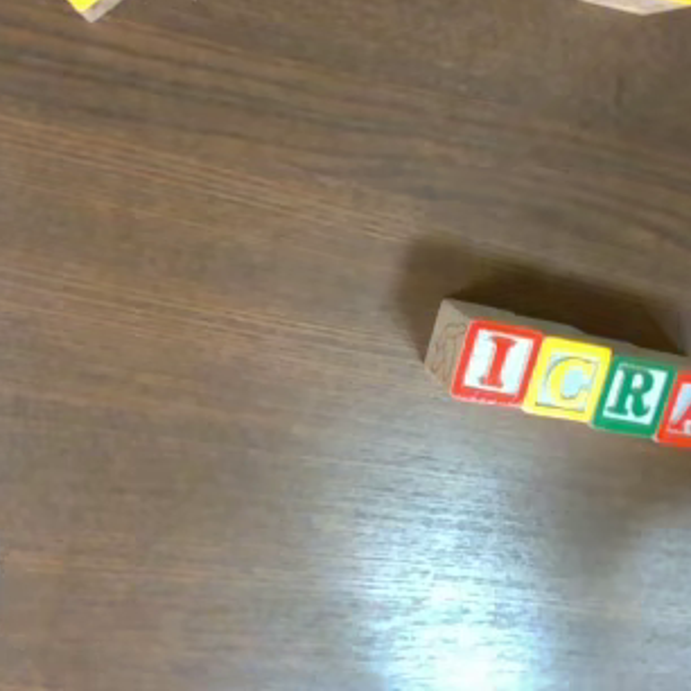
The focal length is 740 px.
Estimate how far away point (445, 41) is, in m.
0.267
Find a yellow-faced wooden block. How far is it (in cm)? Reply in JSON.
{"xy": [570, 371], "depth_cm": 27.4}
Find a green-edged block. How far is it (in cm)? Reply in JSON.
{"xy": [640, 378], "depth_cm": 28.2}
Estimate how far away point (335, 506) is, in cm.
29.9
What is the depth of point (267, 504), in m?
0.292
